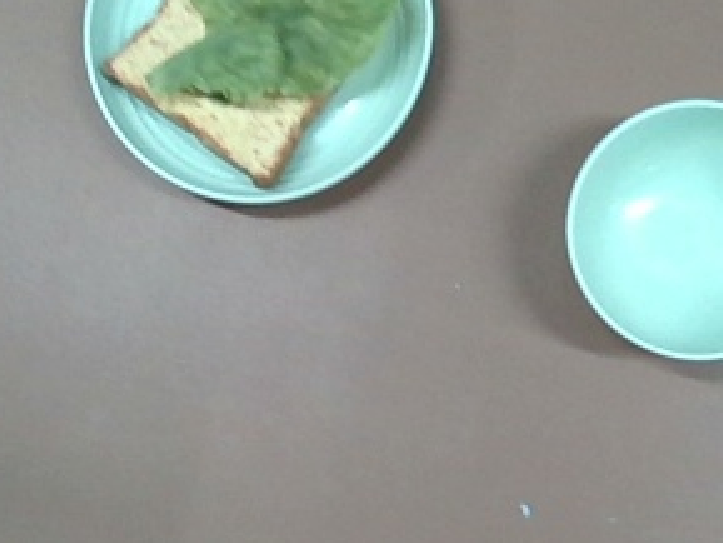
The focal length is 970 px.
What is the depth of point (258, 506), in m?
0.56
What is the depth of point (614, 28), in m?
0.56
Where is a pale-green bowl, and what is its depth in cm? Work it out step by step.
Position in the image: (696, 213)
Endpoints: (699, 101), (699, 359)
Span in the image = 359 - 101 = 258 px
Actual span ≈ 13.7 cm
Depth = focal length · actual span / span in the image = 970 · 13.7 / 258 = 51.5 cm
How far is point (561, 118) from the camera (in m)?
0.56
